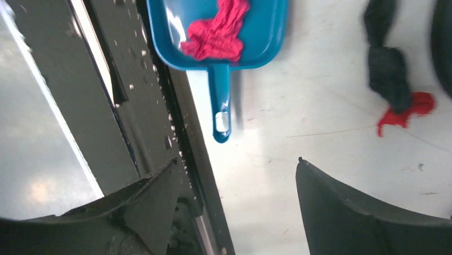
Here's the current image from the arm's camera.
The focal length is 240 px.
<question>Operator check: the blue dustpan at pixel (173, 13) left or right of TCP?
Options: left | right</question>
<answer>left</answer>
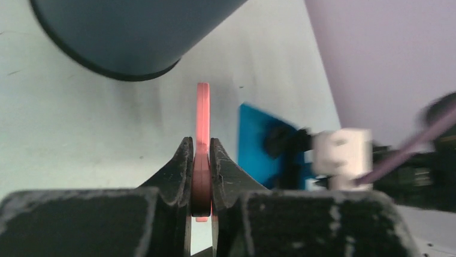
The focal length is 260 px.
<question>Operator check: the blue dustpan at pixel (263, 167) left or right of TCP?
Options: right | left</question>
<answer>right</answer>
